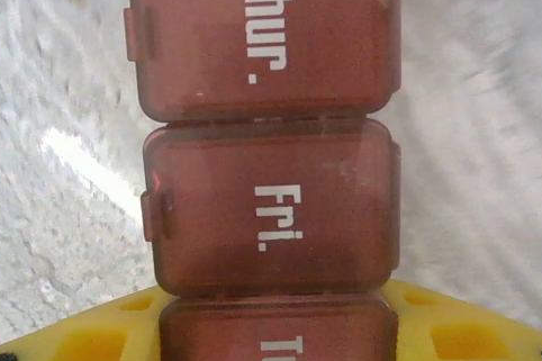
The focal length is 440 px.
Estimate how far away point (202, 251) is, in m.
0.070
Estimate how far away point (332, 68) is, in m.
0.064
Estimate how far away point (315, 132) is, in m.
0.066
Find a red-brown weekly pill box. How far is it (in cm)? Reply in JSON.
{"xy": [262, 206], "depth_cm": 6.8}
